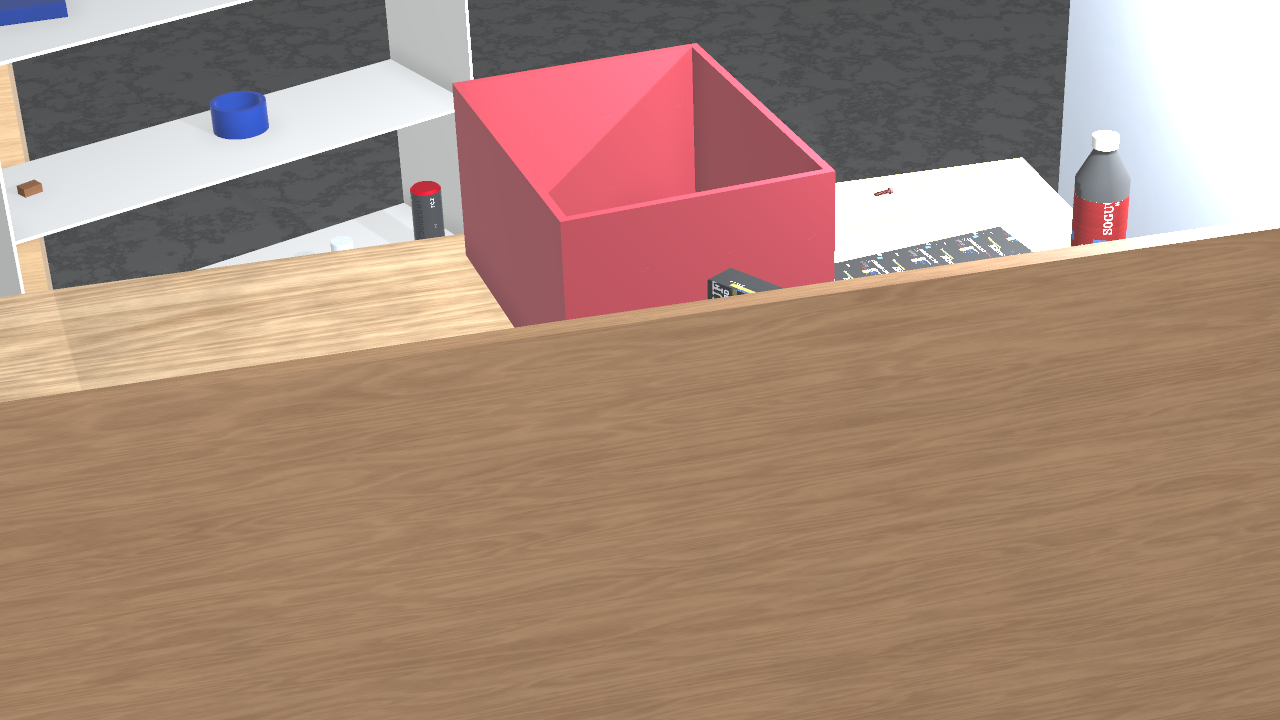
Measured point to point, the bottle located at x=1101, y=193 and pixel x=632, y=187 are 2 ft apart.
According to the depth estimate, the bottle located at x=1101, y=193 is 8 ft from the camera.
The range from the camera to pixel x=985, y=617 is 6 ft.
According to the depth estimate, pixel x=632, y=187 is 9 ft from the camera.
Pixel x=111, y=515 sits 6 ft from the camera.
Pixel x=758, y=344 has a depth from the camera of 6 ft.
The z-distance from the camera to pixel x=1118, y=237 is 8 ft.
